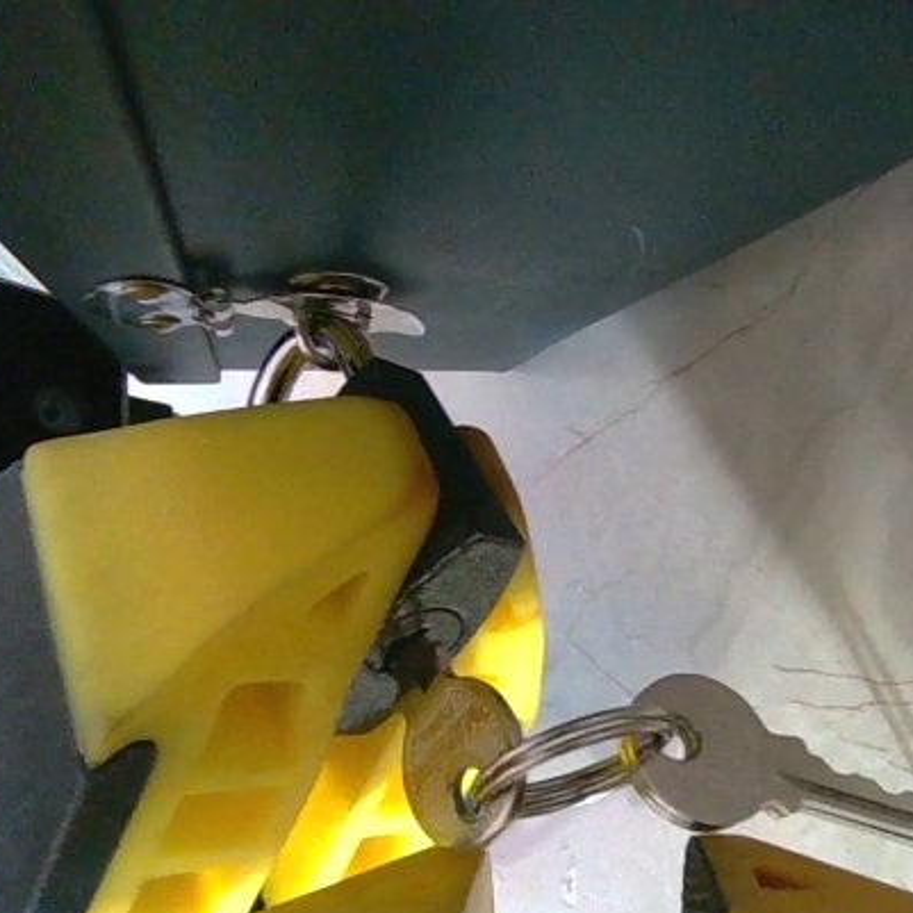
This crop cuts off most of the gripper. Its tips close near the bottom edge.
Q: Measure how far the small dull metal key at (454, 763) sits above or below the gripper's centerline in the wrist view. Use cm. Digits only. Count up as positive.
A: +0.9
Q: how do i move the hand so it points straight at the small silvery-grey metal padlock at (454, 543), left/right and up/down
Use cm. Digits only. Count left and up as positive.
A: +1.3, +3.4
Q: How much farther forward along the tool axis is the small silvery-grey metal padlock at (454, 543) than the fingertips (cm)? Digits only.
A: 1.2
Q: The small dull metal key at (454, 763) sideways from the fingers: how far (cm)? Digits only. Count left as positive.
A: +1.5
